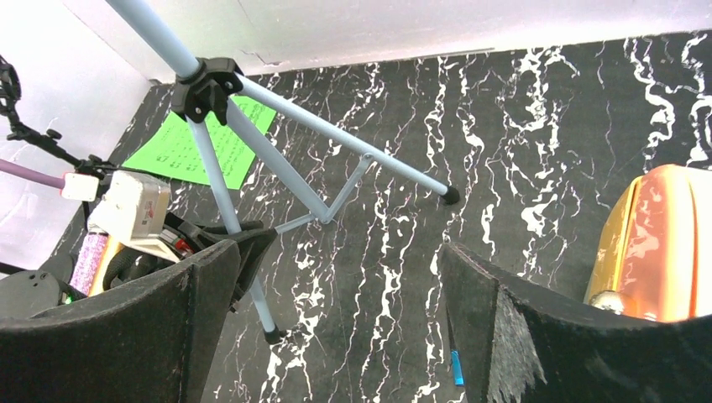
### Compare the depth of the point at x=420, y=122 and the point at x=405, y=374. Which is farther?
The point at x=420, y=122

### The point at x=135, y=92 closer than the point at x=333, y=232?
No

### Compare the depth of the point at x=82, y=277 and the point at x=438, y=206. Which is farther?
The point at x=82, y=277

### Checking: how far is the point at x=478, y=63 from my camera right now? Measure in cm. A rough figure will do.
58 centimeters

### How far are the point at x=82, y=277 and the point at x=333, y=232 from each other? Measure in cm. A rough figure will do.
44 centimeters

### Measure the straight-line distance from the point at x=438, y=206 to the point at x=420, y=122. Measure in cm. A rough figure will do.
15 centimeters

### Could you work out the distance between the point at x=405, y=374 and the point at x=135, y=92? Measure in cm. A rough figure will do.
91 centimeters

